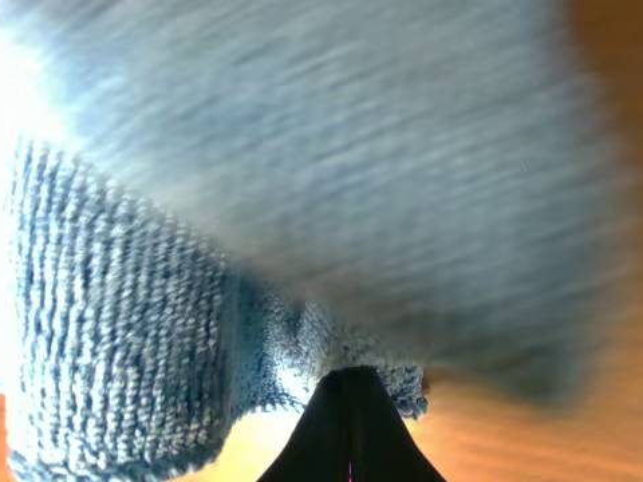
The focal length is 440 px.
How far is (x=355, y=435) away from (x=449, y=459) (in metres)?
0.05

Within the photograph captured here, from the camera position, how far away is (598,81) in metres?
0.07

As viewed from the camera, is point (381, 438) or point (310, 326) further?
point (310, 326)

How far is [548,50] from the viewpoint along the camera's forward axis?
0.07 metres

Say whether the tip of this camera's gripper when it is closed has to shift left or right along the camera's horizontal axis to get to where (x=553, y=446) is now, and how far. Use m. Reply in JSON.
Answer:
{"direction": "right", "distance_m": 0.046}

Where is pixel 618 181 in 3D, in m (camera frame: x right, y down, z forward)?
(0.050, -0.010, 0.070)

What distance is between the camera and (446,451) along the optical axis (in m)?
0.10

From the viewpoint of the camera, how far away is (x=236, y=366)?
4.02 inches

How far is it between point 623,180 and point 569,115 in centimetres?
1.4

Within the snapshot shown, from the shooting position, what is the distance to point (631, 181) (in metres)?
0.07

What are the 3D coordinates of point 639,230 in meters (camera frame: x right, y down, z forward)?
(0.055, -0.002, 0.072)

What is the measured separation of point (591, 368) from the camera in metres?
0.08

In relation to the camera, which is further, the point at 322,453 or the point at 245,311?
the point at 245,311

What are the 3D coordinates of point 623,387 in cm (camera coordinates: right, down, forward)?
(6.0, 2.9, 8.3)

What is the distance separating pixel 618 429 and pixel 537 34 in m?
0.08

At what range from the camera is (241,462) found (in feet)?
0.38

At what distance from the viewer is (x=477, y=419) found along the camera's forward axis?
9.3 centimetres

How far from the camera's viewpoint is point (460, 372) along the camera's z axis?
0.09m

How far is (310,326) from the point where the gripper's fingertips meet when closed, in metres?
0.02

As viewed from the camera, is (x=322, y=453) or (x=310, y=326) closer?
(x=322, y=453)

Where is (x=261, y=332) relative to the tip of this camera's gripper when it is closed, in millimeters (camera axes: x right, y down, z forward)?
(-18, -13, 6)

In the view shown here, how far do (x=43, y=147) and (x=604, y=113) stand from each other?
3.99 inches

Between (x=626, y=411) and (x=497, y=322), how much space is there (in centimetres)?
3.3

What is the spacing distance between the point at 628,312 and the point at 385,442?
5.3 centimetres
